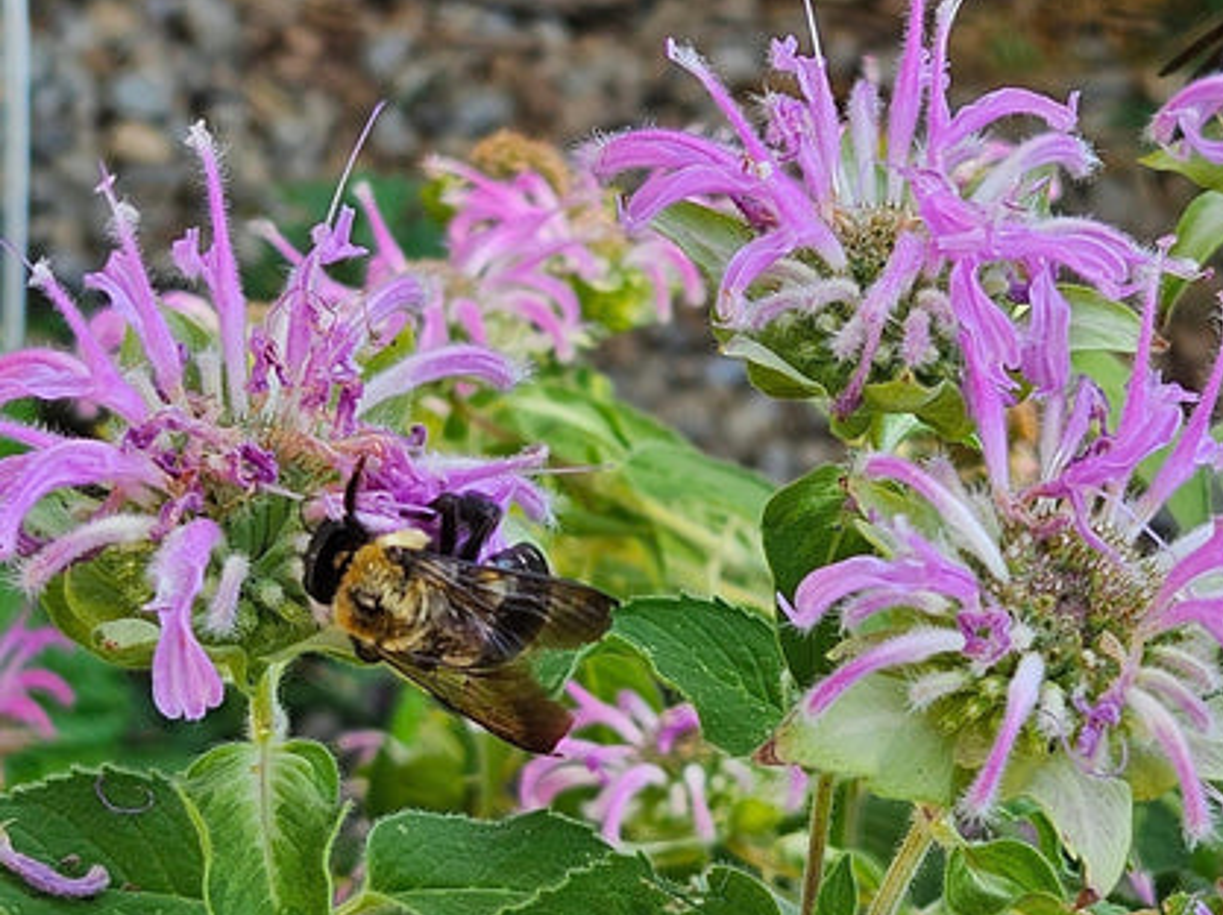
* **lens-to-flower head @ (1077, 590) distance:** 33.0 cm
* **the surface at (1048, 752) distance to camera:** 32.0 cm
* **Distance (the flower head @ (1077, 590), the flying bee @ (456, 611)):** 5.8 cm
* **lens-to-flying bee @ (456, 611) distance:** 33.0 cm
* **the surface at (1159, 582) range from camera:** 33.4 cm
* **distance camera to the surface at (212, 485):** 34.0 cm
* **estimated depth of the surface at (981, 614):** 32.0 cm
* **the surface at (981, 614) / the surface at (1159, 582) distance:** 2.2 cm
